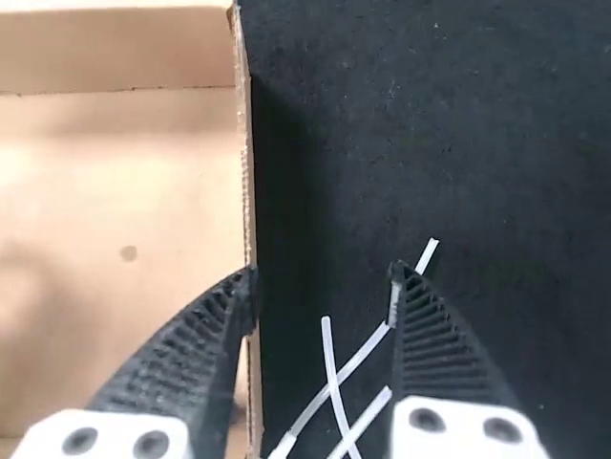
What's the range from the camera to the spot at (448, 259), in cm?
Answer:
16.9
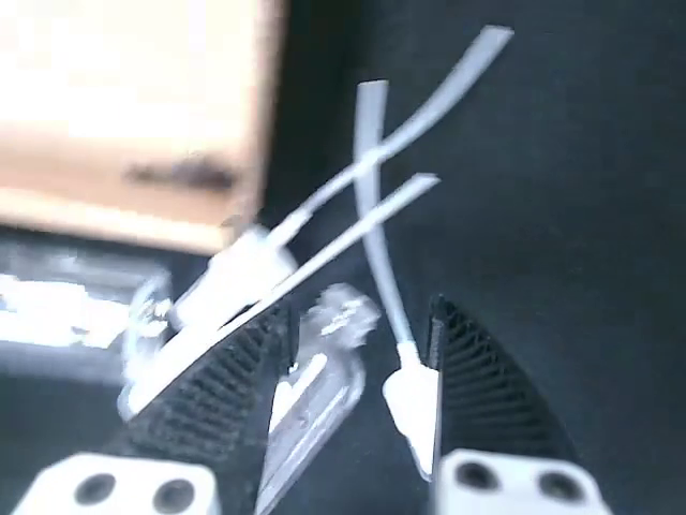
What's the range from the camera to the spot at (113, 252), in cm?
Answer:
17.3
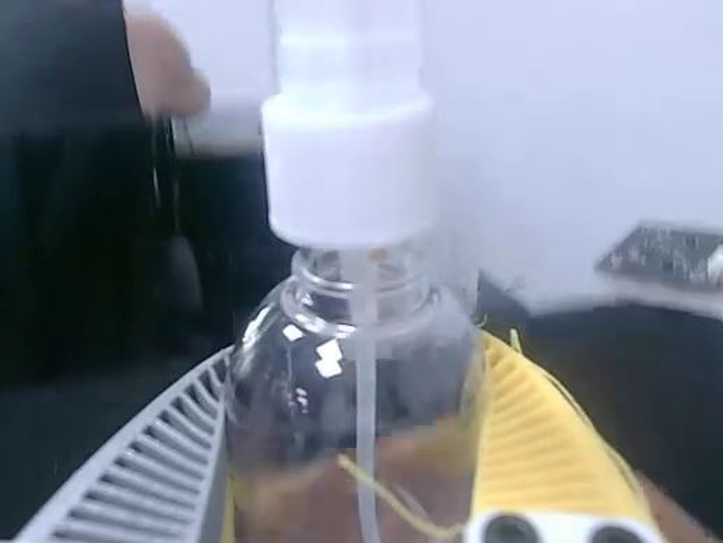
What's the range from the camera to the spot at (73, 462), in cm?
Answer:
39.1
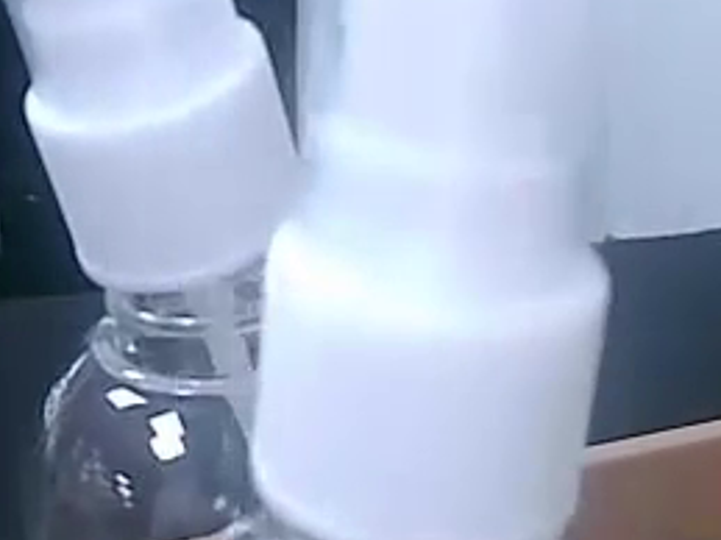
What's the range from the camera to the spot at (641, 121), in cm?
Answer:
127.8
